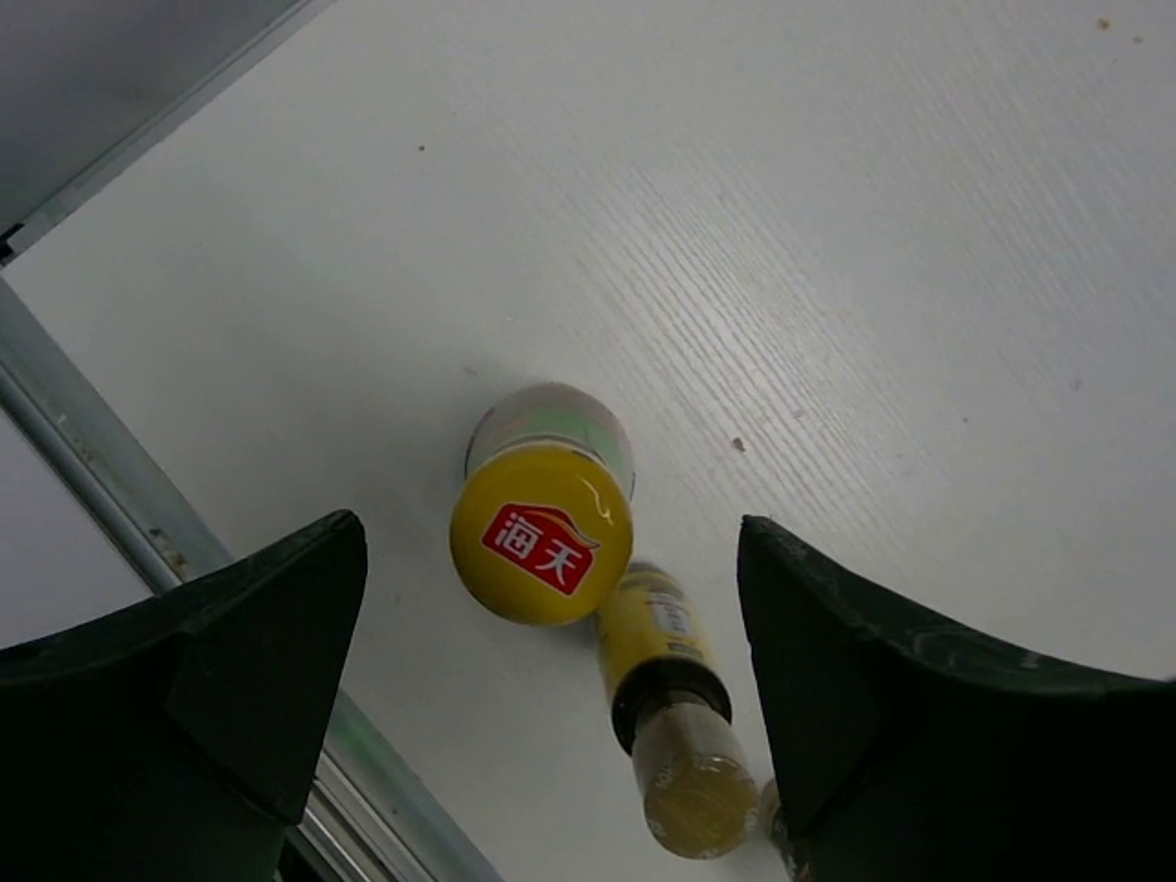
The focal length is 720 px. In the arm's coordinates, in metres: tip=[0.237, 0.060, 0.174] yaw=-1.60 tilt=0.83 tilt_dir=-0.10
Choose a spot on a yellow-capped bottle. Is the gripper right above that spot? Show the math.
Yellow-capped bottle: at (667, 693)
Spot straight below the gripper: (546, 514)
Offset right in the image ≈ 0.036 m
Offset up in the image ≈ -0.057 m
Image right, in the arm's axes = (cos(yaw), sin(yaw)) = (cos(-1.60), sin(-1.60)) = (-0.029, -1.000)
Image up, in the arm's axes = (-sin(yaw), cos(yaw)) = (1.000, -0.029)
Move = offset right · image right + offset up · image up = 0.036 · (-0.029, -1.000) + (-0.057) · (1.000, -0.029) = (-0.058, -0.034) m
Target = tip + move = (0.237, 0.060) + (-0.058, -0.034) = (0.179, 0.026) m
Distance to move = √((-0.058)² + (-0.034)²) = 0.067 m
Lined up (within 0.02 m)? 0.067 ≥ 0.02, so no
